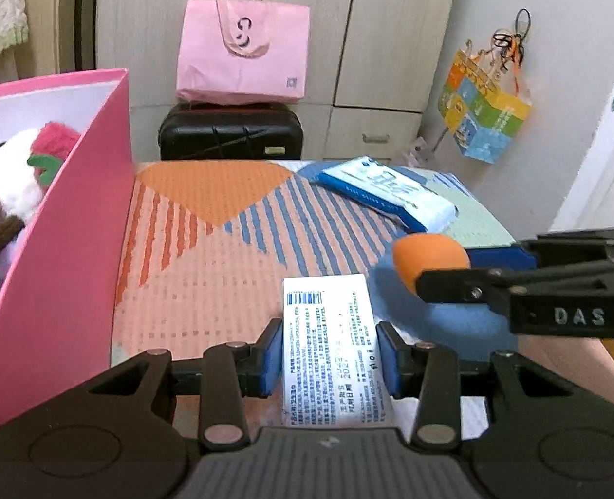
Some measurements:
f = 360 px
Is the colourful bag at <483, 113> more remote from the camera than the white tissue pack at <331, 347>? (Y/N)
Y

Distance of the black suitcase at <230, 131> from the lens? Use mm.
roughly 788mm

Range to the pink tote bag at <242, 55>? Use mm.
roughly 764mm

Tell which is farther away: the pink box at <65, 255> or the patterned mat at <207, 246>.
the patterned mat

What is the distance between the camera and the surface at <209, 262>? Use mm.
roughly 248mm

